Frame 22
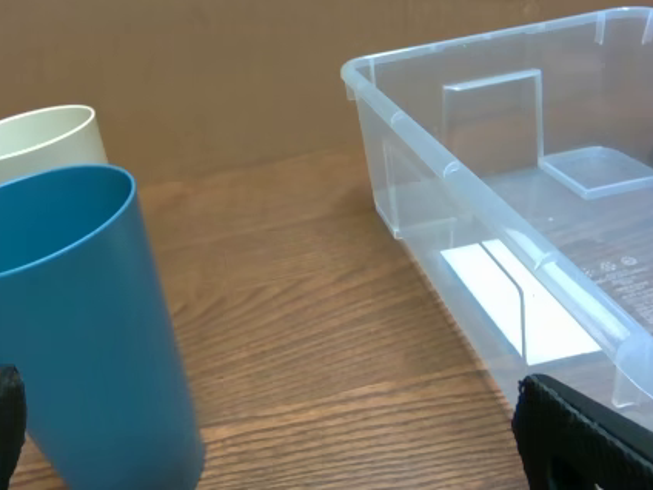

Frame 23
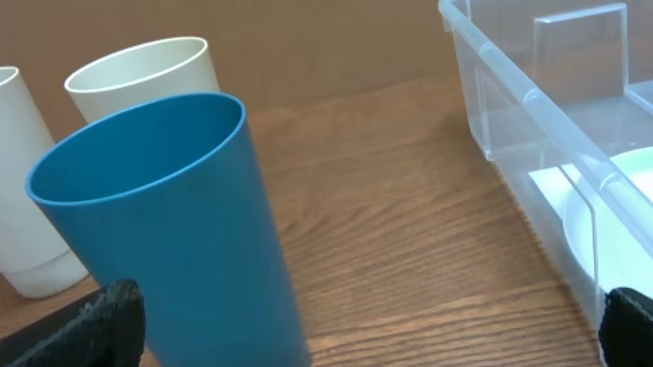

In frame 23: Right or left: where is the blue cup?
left

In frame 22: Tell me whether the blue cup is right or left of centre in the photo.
left

